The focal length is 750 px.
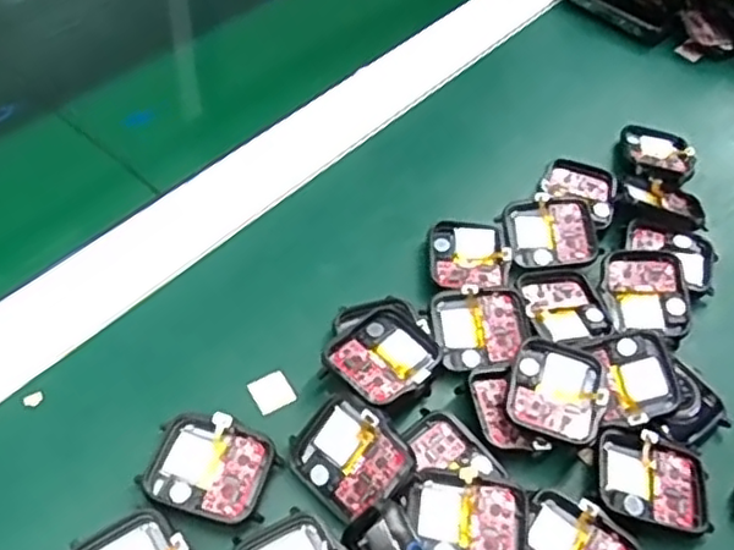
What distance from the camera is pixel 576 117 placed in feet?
1.46

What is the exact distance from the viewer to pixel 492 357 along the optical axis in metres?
0.33

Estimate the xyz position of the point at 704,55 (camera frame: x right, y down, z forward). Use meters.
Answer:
(0.223, -0.145, 0.493)

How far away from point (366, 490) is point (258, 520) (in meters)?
0.04

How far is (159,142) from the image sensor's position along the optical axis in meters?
1.05

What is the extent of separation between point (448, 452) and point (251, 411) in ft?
0.26

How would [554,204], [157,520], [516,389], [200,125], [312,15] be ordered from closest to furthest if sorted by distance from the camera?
[157,520] → [516,389] → [554,204] → [312,15] → [200,125]

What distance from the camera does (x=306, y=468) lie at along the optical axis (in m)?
0.29

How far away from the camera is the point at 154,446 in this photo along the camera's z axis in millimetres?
289

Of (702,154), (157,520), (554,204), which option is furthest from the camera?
(702,154)

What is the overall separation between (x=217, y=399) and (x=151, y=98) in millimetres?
822

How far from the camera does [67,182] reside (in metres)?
1.06

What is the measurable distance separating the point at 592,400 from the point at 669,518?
0.05 m

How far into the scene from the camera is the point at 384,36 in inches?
34.76

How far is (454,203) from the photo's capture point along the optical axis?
0.39m

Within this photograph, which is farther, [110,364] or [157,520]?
[110,364]

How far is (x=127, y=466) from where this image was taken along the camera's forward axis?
0.28 m

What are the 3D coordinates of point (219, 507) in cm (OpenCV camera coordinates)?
(-5.4, 8.5, 27.3)

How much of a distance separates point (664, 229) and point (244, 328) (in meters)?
0.21

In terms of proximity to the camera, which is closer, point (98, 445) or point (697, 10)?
point (98, 445)

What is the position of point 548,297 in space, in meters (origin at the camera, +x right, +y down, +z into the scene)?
(0.084, 0.010, 0.348)

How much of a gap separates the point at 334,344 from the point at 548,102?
23.6 cm

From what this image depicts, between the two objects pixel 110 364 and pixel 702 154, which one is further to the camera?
pixel 702 154
